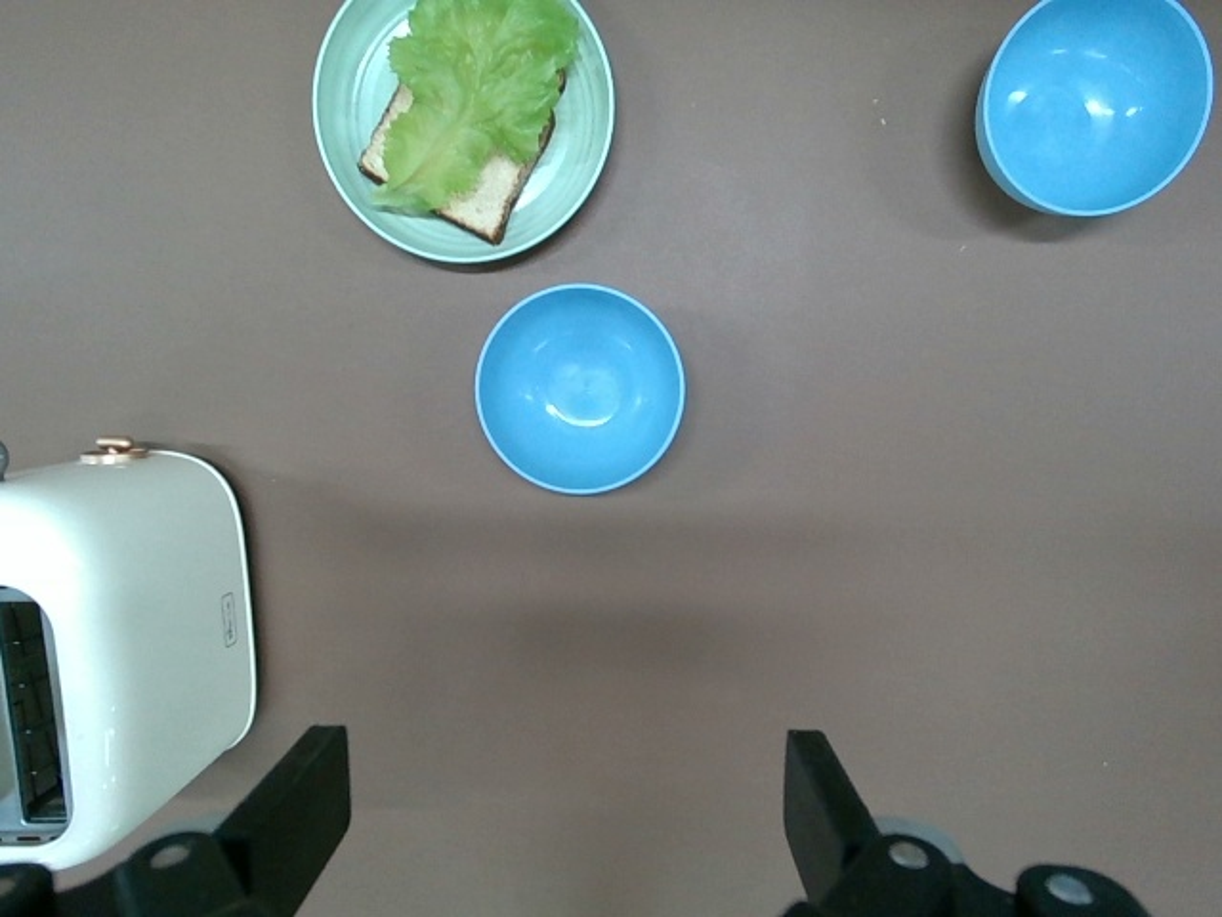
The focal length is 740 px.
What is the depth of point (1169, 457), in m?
0.517
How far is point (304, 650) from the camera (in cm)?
56.2
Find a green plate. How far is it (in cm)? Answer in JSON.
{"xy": [354, 81], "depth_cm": 49.5}
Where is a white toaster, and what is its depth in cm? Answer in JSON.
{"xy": [125, 583], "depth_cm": 41.9}
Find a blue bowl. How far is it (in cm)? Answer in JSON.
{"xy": [579, 373], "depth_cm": 51.6}
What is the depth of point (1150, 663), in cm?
53.8
